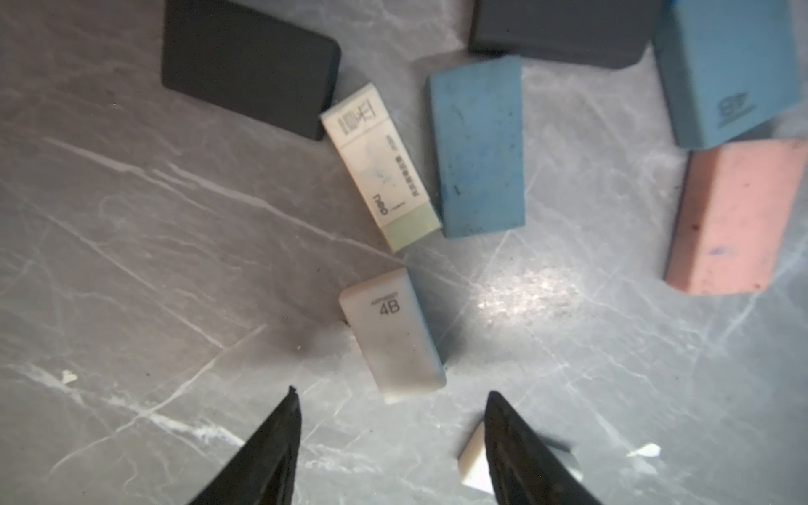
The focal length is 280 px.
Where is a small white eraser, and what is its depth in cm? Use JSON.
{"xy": [472, 463], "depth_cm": 11.4}
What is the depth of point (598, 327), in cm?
10.6
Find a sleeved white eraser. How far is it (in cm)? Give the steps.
Location: (380, 166)
Endpoints: (354, 182), (408, 153)
Apparent size = sqrt((408 - 354)^2 + (182 - 153)^2) = 61 px
Actual size ≈ 1.7 cm
Depth = focal length * actual size / apparent size = 280 * 1.7 / 61 = 7.8 cm
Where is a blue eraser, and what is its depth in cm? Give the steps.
Location: (479, 148)
Endpoints: (436, 151), (523, 143)
Apparent size = sqrt((523 - 436)^2 + (151 - 143)^2) = 87 px
Actual size ≈ 2.5 cm
Depth = focal length * actual size / apparent size = 280 * 2.5 / 87 = 8.0 cm
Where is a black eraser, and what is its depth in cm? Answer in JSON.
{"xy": [249, 65], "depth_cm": 7.6}
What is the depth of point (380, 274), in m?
0.10
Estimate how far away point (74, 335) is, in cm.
11.3
